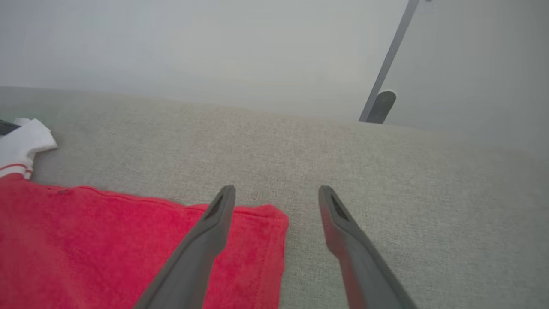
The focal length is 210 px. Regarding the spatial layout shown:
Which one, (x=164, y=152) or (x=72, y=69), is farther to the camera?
(x=72, y=69)

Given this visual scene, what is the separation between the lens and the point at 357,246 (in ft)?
0.23

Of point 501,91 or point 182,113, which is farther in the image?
point 501,91

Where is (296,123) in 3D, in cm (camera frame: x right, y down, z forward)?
(2.9, -6.0, 27.3)

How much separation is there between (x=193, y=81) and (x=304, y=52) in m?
0.25

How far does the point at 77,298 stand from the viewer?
0.473 feet

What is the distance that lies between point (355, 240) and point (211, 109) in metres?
0.27

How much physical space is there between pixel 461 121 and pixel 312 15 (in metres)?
0.45

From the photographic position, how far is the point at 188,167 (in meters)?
0.22

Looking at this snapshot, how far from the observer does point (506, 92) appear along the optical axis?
42.2 cm

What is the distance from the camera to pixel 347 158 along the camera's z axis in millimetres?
234

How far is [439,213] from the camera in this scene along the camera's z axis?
7.67 inches

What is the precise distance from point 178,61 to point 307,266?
0.47 metres

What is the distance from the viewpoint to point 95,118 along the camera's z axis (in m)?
0.28

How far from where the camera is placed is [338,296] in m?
0.15

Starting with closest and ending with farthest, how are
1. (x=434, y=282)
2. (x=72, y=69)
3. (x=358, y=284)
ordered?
(x=358, y=284), (x=434, y=282), (x=72, y=69)

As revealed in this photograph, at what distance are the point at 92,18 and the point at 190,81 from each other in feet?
0.68

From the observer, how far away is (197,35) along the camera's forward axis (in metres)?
0.39

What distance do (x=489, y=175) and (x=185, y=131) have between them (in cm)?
35.7

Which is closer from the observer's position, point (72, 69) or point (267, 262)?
point (267, 262)

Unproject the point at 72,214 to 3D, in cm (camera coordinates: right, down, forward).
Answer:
(-18.5, 4.1, 18.6)

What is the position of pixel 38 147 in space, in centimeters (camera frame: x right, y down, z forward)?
(-28.1, -2.6, 23.8)

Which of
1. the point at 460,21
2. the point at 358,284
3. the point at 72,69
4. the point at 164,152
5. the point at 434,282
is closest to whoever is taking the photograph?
the point at 358,284
